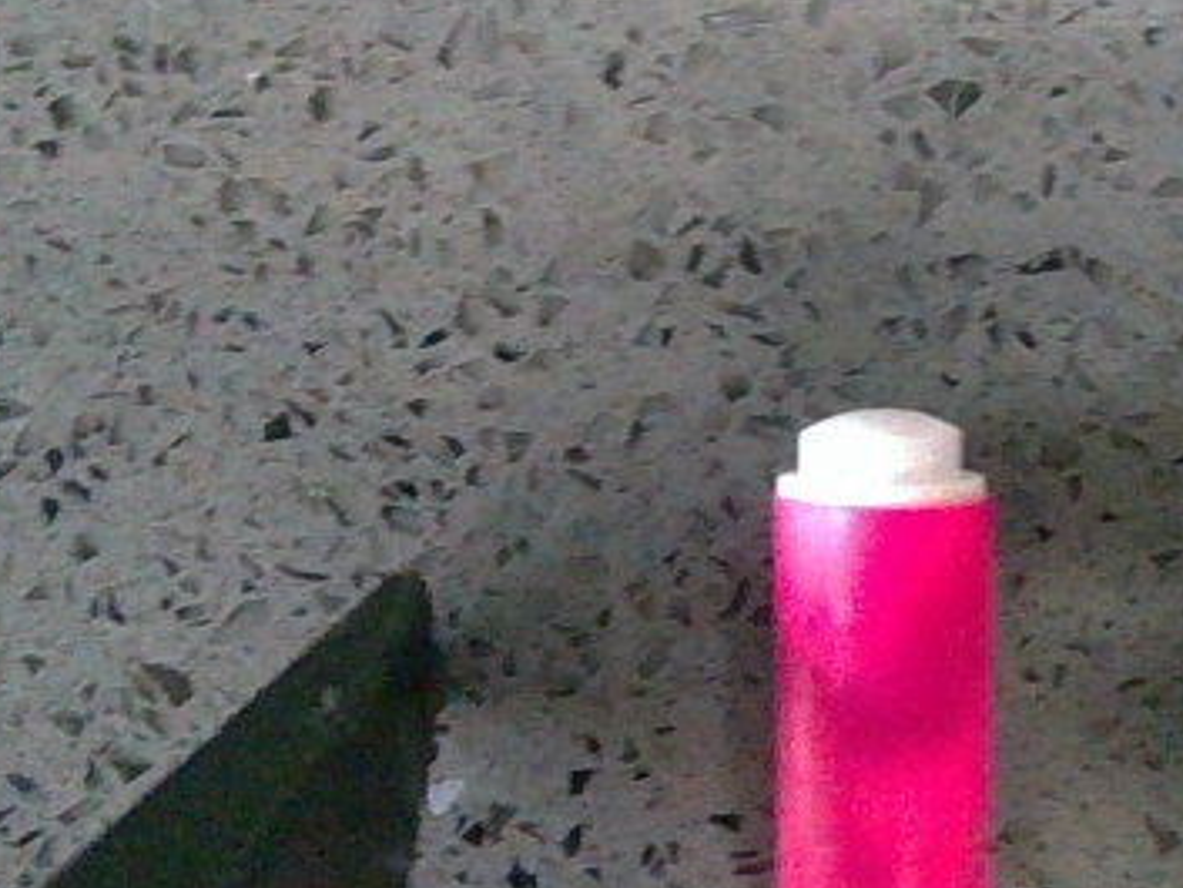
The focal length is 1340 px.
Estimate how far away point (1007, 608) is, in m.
0.103
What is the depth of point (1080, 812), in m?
0.103
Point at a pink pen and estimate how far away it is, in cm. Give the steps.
Pixel: (879, 524)
Edge pixels: (779, 760), (986, 760)
Size in pixels = 986 - 779 = 207 px
Actual size ≈ 1.5 cm
Distance from the camera = focal length * actual size / size in pixels = 1340 * 1.5 / 207 = 9.7 cm
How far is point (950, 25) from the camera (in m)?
0.105
